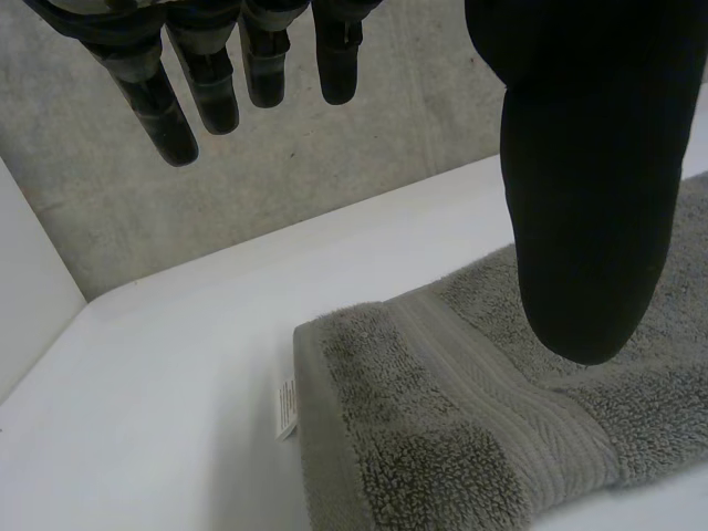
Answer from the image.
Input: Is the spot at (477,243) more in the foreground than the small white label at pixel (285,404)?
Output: No
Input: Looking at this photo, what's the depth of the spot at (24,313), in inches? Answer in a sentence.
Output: Measured from the camera, the spot at (24,313) is 18.9 inches away.
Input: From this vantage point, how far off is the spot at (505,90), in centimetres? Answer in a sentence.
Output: The spot at (505,90) lies at roughly 68.8 centimetres from the camera.
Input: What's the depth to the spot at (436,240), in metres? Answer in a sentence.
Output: The z-distance from the camera to the spot at (436,240) is 0.461 metres.
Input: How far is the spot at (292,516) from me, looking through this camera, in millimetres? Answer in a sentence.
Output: The range from the camera to the spot at (292,516) is 205 millimetres.
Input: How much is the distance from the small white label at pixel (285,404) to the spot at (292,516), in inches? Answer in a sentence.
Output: The 3D distance between the small white label at pixel (285,404) and the spot at (292,516) comes to 3.2 inches.
